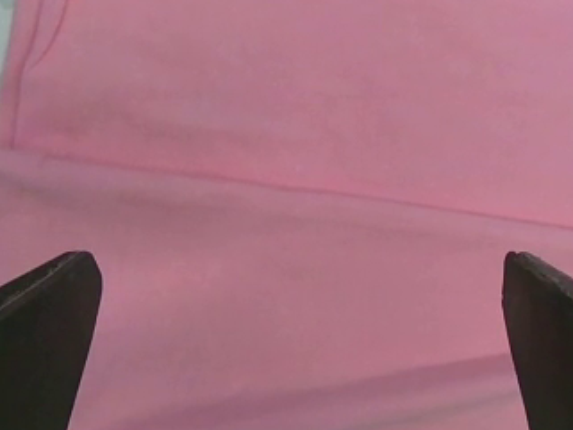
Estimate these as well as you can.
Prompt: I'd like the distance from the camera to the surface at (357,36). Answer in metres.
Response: 0.320 metres

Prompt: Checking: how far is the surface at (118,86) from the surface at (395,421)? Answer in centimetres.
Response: 19.4 centimetres

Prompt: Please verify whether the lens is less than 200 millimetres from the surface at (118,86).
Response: No

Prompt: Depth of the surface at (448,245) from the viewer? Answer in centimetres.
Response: 33.2 centimetres

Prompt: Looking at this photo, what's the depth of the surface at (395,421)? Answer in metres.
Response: 0.326 metres

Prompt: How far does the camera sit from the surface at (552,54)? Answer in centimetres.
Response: 34.7 centimetres

